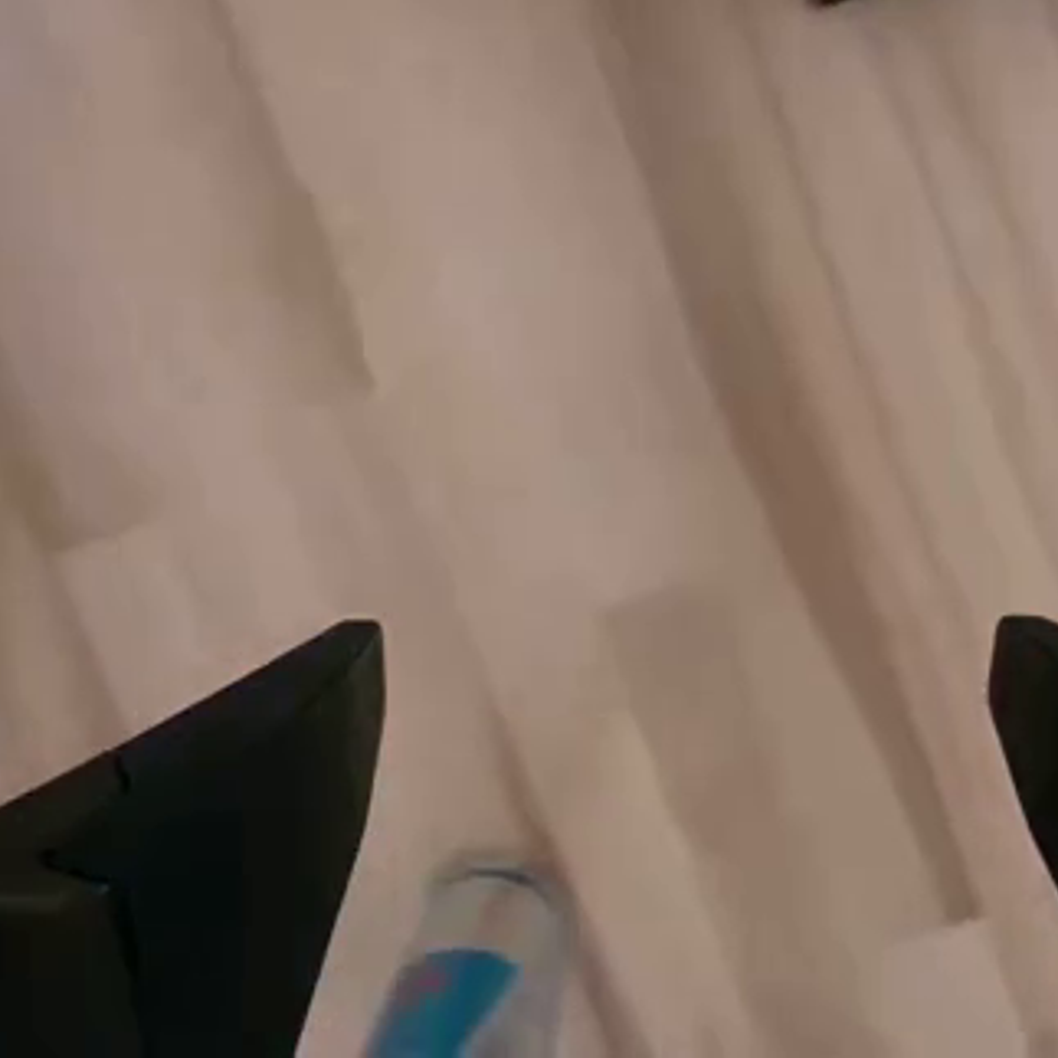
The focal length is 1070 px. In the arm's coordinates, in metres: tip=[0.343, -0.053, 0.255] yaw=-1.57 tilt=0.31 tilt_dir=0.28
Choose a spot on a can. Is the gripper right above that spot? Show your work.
Can: at (489, 961)
Where the gripper would land: (695, 482)
Error right in the image ≈ -0.061 m
Error up in the image ≈ -0.143 m
Image right, in the arm's axes = (cos(yaw), sin(yaw)) = (cos(-1.57), sin(-1.57)) = (0.001, -1.000)
Image up, in the arm's axes = (-sin(yaw), cos(yaw)) = (1.000, 0.001)
Move = error right × image right + error up × image up = -0.061 × (0.001, -1.000) + (-0.143) × (1.000, 0.001) = (-0.143, 0.061) m
New position = tip + move = (0.343, -0.053) + (-0.143, 0.061) = (0.200, 0.008) m
Length of the move = √((-0.143)² + 0.061²) = 0.155 m
Lined up (within 0.02 m)? 0.155 ≥ 0.02, so no
